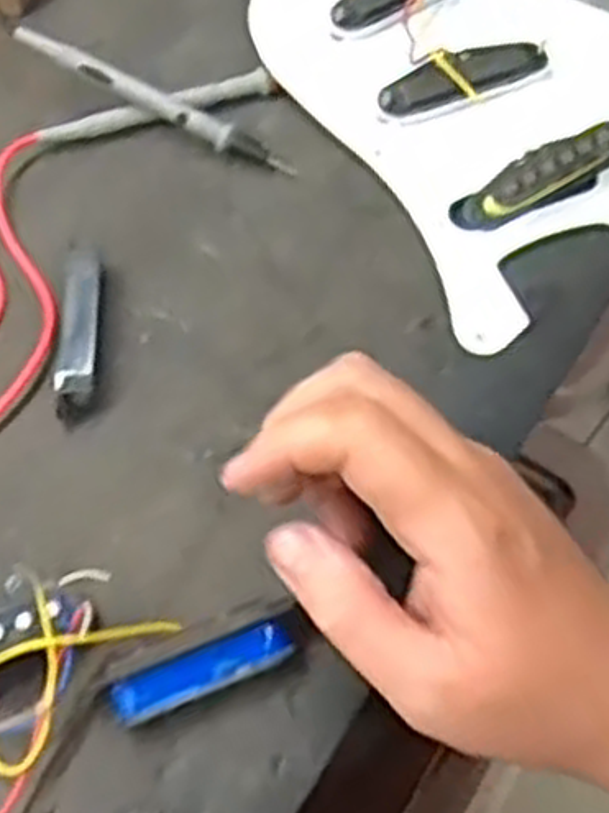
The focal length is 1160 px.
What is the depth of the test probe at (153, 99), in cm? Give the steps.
Edge pixels: (18, 26), (291, 173)
True size ≈ 14.0 cm
Size in the image = √((291 - 18)² + (173 - 26)²) = 310 px
Distance from the camera = focal length · true size / size in the image = 1160 · 14.0 / 310 = 52.4 cm
